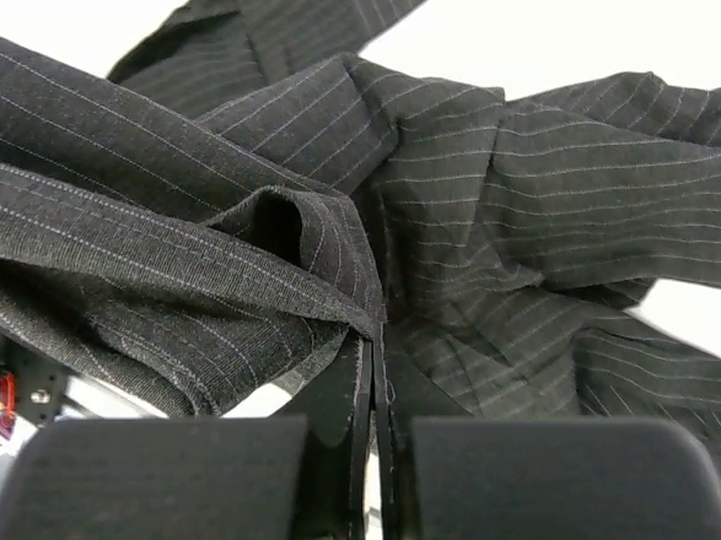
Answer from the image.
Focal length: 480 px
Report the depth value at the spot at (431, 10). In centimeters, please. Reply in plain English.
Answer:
From the viewpoint of this photo, the spot at (431, 10) is 32.9 cm away.
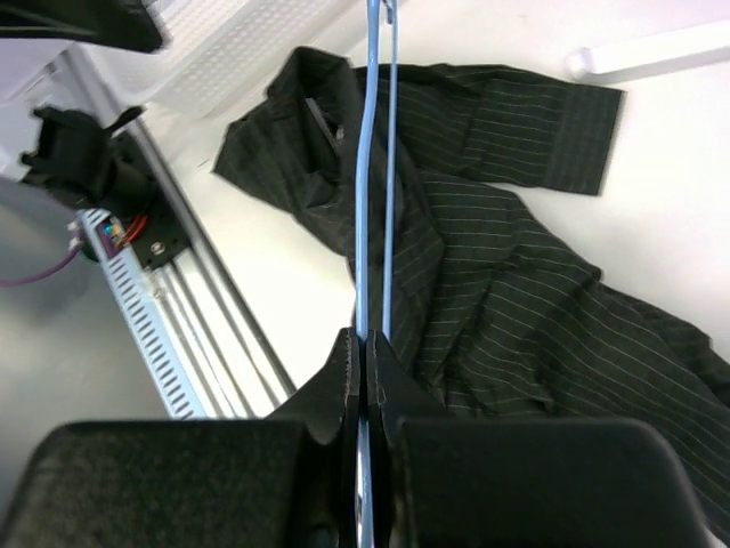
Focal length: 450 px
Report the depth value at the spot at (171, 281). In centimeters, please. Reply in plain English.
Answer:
From the viewpoint of this photo, the spot at (171, 281) is 52.5 cm away.
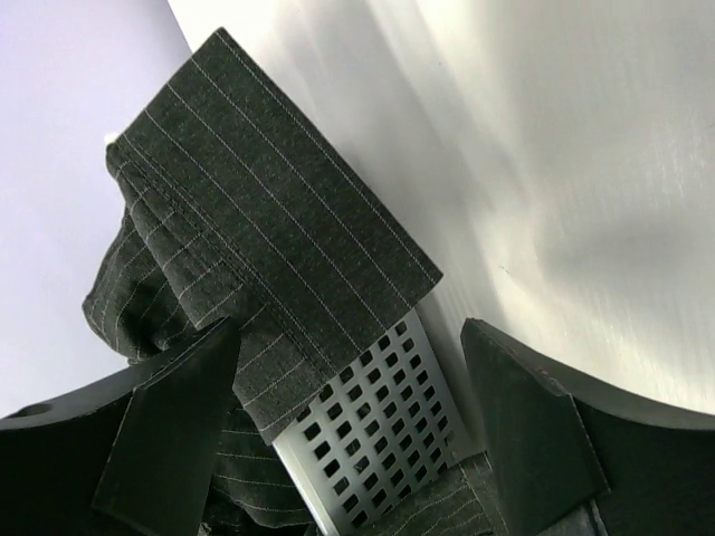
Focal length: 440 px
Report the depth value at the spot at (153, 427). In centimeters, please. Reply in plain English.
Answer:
From the viewpoint of this photo, the spot at (153, 427) is 8.4 cm away.
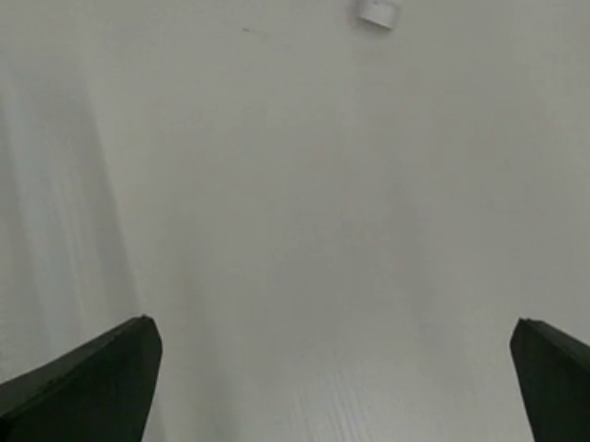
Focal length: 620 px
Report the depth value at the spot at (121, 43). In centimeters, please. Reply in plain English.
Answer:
From the viewpoint of this photo, the spot at (121, 43) is 44.6 cm away.
